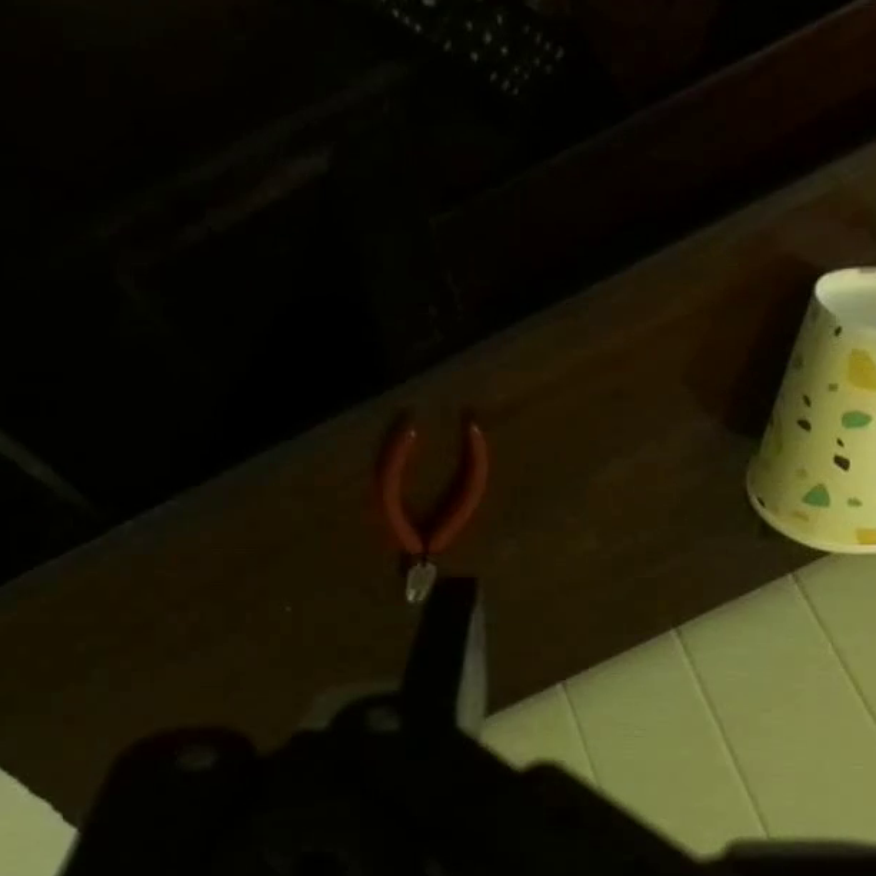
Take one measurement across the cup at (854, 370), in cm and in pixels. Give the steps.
Physical size ≈ 13.0 cm
Endpoints: (824, 549), (872, 267)
Size in the image = sqrt((872 - 824)^2 + (549 - 267)^2) = 286 px
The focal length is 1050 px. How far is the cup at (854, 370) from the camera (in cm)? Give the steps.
Distance from the camera = focal length * physical size / size in the image = 1050 * 13.0 / 286 = 47.7 cm
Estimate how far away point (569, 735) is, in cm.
66.9
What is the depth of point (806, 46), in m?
0.520
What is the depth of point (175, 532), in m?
0.463
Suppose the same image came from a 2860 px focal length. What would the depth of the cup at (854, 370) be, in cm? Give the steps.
Distance from the camera = focal length * physical size / size in the image = 2860 * 13.0 / 286 = 130.0 cm
